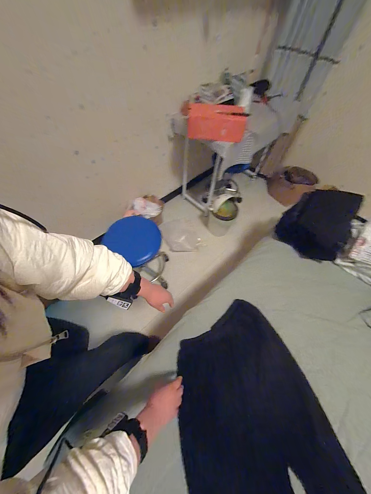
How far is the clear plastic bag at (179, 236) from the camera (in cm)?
155.2
